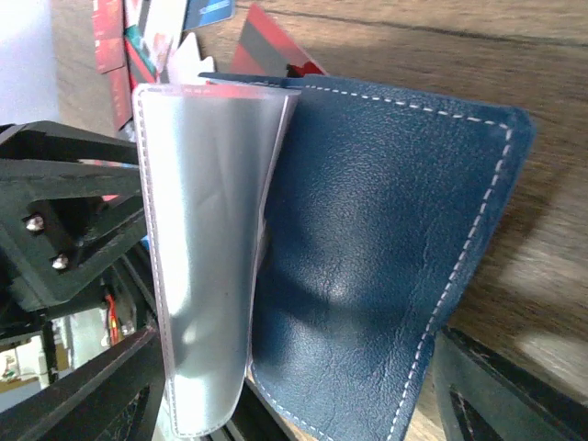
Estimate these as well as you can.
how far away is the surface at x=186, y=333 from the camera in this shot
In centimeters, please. 9.5 centimeters.
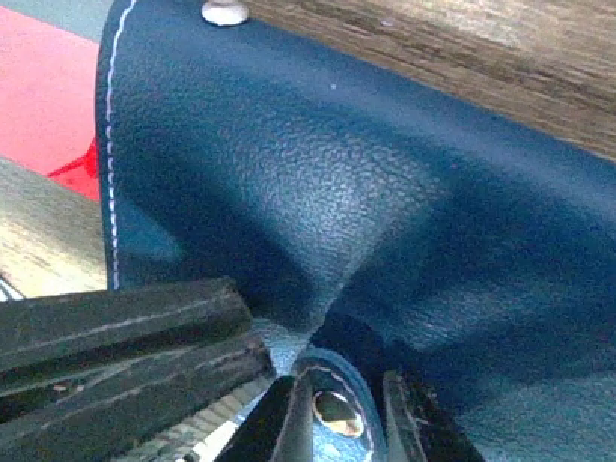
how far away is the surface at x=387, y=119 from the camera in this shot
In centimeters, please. 7.1 centimeters.
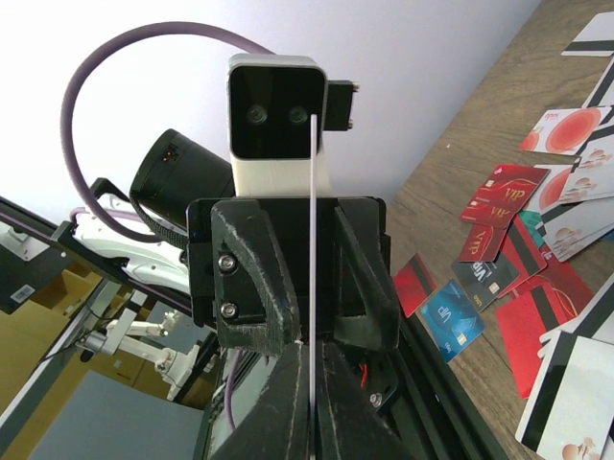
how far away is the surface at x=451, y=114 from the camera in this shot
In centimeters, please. 69.2 centimeters.
